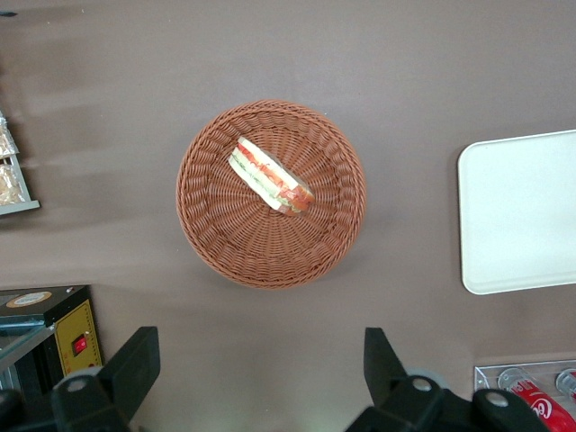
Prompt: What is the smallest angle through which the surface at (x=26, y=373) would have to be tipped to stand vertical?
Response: 85°.

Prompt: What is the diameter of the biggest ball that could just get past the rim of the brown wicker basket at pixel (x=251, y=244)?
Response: 27.5 centimetres.

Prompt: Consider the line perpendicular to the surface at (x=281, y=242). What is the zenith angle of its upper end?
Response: 1°.

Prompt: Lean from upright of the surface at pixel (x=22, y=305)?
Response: 1°.

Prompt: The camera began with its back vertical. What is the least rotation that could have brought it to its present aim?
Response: 80°.

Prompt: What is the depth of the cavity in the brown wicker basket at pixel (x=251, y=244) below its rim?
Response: 4.6 centimetres.

